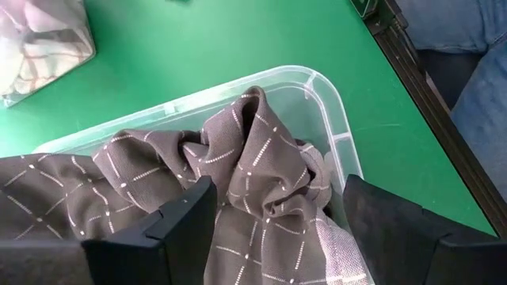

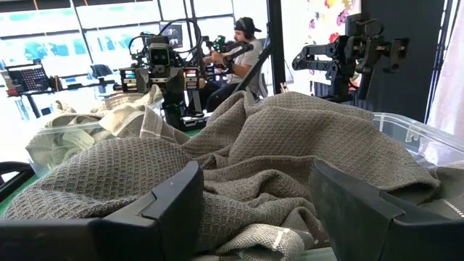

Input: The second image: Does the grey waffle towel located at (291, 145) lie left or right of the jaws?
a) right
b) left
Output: a)
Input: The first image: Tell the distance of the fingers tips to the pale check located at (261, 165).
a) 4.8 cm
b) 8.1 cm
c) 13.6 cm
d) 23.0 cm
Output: a)
